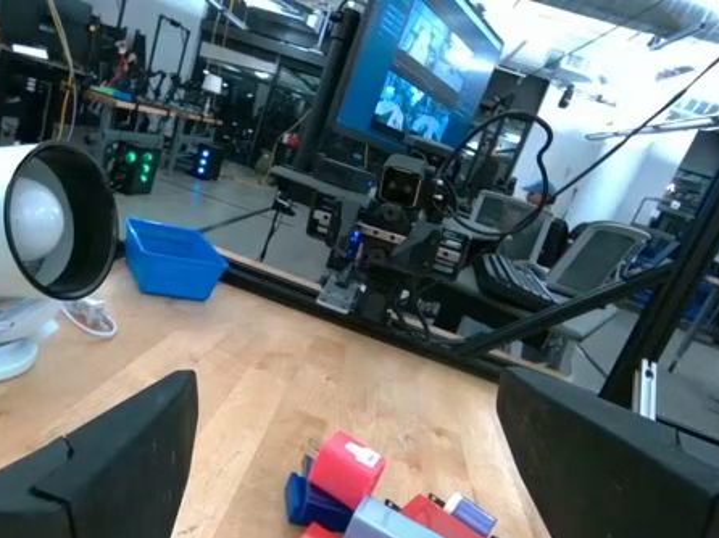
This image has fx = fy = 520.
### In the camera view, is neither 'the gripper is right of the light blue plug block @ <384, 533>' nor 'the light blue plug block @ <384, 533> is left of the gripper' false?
no

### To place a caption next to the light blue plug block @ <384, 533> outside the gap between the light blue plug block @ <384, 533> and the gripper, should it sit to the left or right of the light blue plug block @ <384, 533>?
right

